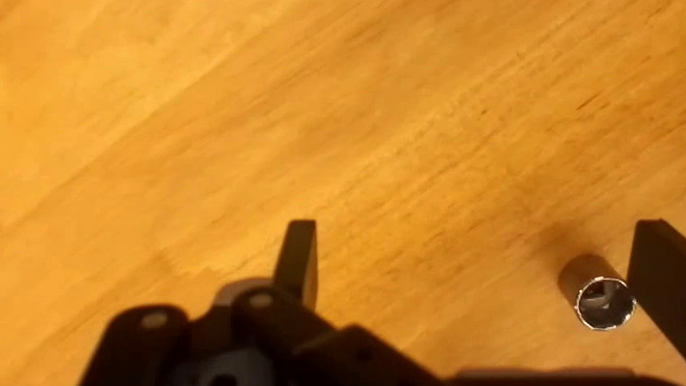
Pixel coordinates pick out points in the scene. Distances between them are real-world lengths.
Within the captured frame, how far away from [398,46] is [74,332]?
0.227 meters

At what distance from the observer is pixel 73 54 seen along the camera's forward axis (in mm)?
286

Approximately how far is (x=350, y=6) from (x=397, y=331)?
6.37 inches

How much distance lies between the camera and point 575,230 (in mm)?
278

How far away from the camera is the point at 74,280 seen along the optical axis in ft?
1.035

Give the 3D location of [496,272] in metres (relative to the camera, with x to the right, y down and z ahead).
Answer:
(0.076, 0.039, 0.288)

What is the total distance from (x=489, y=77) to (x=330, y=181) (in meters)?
0.090

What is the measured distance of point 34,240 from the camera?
1.026ft

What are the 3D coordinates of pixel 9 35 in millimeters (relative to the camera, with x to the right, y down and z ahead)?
(-159, -76, 288)

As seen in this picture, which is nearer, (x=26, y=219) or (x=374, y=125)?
(x=374, y=125)

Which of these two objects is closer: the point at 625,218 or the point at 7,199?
the point at 625,218

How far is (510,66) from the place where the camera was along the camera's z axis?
26.3 cm

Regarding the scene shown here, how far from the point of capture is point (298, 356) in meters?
0.093

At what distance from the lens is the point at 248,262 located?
0.302m

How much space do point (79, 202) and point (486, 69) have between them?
212 mm

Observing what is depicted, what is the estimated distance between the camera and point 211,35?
10.87 inches

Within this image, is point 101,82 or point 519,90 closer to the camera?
point 519,90
